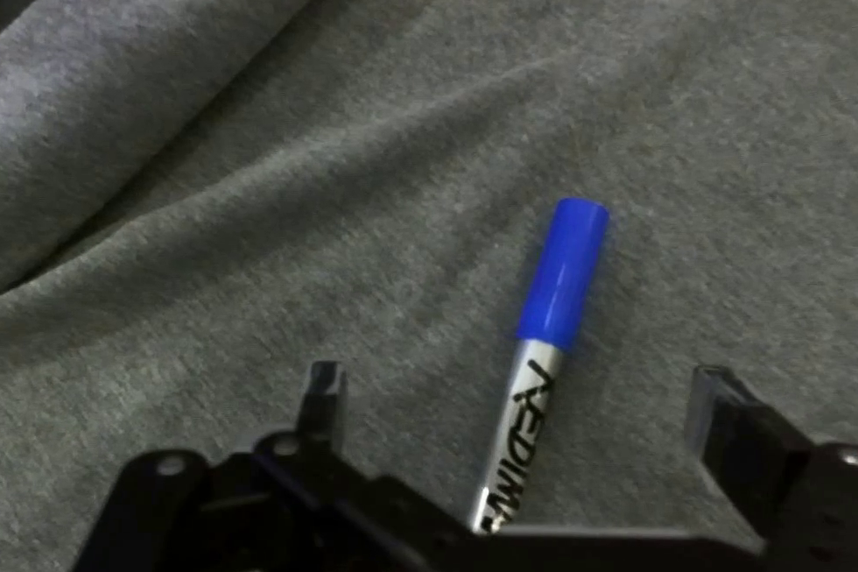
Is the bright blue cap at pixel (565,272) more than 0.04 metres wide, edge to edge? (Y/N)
N

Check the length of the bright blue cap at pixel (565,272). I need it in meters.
0.044 metres

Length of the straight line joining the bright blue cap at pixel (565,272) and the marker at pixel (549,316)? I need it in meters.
0.014 metres

